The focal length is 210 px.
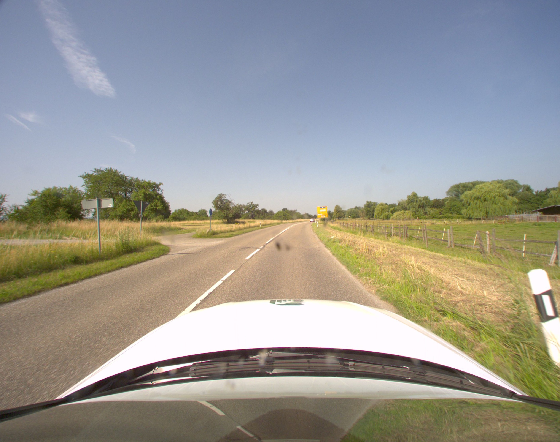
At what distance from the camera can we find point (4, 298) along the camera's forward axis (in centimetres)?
400

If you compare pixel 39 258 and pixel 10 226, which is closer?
pixel 39 258

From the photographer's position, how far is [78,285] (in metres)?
5.09

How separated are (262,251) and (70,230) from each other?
21135mm

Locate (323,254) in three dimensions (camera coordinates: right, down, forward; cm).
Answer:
(172, 153, 919)

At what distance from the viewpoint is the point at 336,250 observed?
938 centimetres

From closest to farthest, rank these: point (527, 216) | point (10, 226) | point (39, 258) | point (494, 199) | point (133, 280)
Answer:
point (133, 280), point (39, 258), point (10, 226), point (527, 216), point (494, 199)

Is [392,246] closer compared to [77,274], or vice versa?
[77,274]

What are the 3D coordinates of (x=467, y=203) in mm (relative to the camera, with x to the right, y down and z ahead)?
(67721, -5963, 77265)

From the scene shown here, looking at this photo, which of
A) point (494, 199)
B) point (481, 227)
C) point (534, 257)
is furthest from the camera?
point (494, 199)

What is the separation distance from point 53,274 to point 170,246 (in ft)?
22.8

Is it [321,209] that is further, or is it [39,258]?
[321,209]

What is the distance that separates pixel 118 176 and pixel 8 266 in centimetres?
6209

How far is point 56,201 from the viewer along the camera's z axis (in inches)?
982

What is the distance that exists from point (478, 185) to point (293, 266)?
336ft

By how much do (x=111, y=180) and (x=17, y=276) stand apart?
59.9 m

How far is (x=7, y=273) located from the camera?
5.31 metres

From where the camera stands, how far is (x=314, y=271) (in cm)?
637

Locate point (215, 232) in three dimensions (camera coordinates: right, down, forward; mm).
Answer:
(-6466, 1239, 19945)

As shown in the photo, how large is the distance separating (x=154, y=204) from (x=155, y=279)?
34.8m

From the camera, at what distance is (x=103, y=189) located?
50775mm

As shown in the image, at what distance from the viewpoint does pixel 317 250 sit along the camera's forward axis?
1071 cm

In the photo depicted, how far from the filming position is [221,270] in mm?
6492
